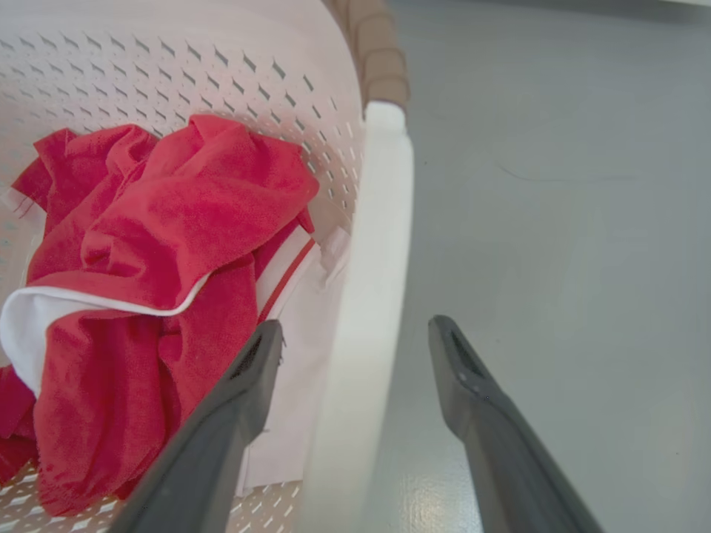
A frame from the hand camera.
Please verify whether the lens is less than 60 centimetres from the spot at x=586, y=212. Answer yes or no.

yes

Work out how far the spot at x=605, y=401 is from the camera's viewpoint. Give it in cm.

23.5 centimetres

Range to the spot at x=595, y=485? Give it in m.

0.224 metres

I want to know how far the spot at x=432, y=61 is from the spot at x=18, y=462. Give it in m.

0.365 metres

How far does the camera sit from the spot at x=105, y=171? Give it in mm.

211 millimetres

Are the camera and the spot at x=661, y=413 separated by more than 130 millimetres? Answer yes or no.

yes

